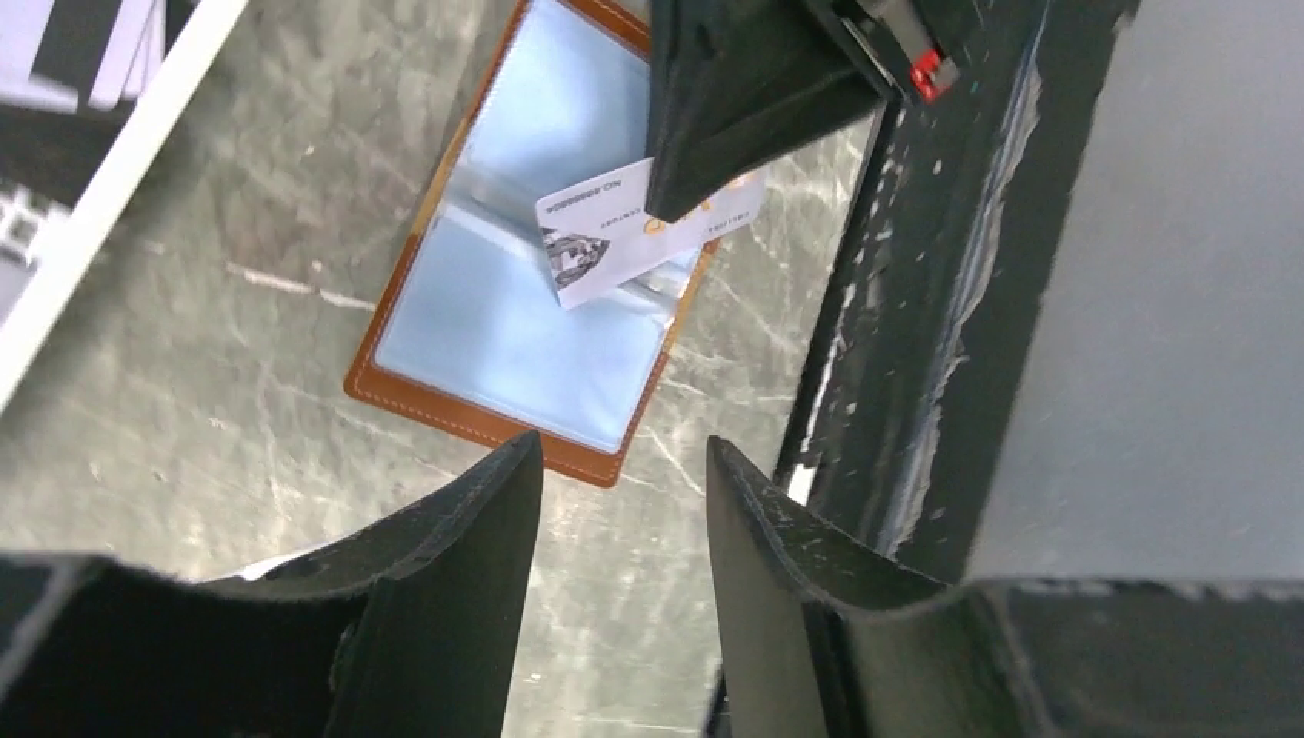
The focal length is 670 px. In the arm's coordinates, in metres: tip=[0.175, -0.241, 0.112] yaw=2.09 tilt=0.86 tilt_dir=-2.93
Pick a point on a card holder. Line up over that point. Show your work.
Card holder: at (495, 365)
Where the gripper would land: (542, 399)
Offset right in the picture ≈ -0.017 m
Offset up in the picture ≈ 0.013 m
Picture right, in the arm's axes = (cos(yaw), sin(yaw)) = (cos(2.09), sin(2.09)) = (-0.496, 0.868)
Picture up, in the arm's axes = (-sin(yaw), cos(yaw)) = (-0.868, -0.496)
Move = offset right × picture right + offset up × picture up = -0.017 × (-0.496, 0.868) + 0.013 × (-0.868, -0.496) = (-0.003, -0.021) m
New position = tip + move = (0.175, -0.241) + (-0.003, -0.021) = (0.172, -0.262) m
Length of the move = √((-0.003)² + (-0.021)²) = 0.021 m
Lined up before moving (within 0.02 m)? 0.021 ≥ 0.02, so no
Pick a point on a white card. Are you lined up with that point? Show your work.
White card: at (609, 242)
Where the gripper would land: (542, 399)
Offset right in the picture ≈ 0.020 m
Offset up in the picture ≈ 0.057 m
Picture right, in the arm's axes = (cos(yaw), sin(yaw)) = (cos(2.09), sin(2.09)) = (-0.496, 0.868)
Picture up, in the arm's axes = (-sin(yaw), cos(yaw)) = (-0.868, -0.496)
Move = offset right × picture right + offset up × picture up = 0.020 × (-0.496, 0.868) + 0.057 × (-0.868, -0.496) = (-0.059, -0.011) m
New position = tip + move = (0.175, -0.241) + (-0.059, -0.011) = (0.116, -0.252) m
Length of the move = √((-0.059)² + (-0.011)²) = 0.060 m
Lined up (within 0.02 m)? 0.060 ≥ 0.02, so no
